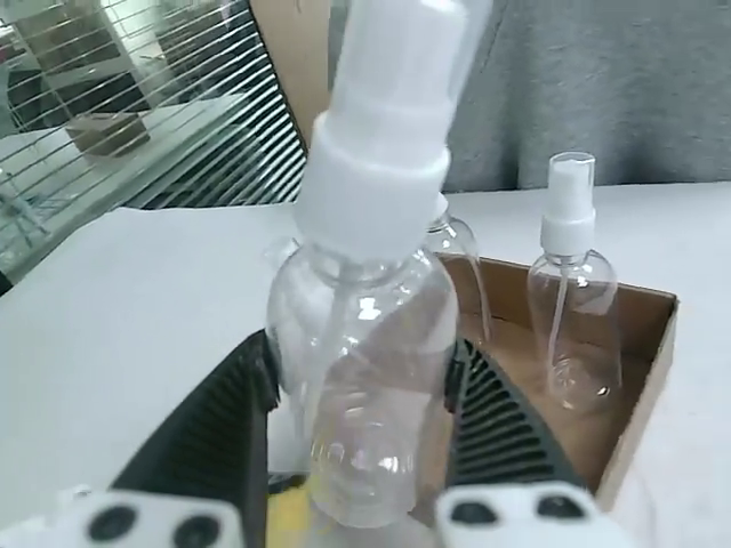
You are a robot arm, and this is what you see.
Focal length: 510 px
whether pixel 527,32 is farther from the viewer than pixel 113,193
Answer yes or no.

No

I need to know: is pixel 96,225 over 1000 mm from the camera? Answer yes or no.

No

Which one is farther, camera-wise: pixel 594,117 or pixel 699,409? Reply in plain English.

Pixel 594,117 is deeper.

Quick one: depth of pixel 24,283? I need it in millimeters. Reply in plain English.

Approximately 639 mm.

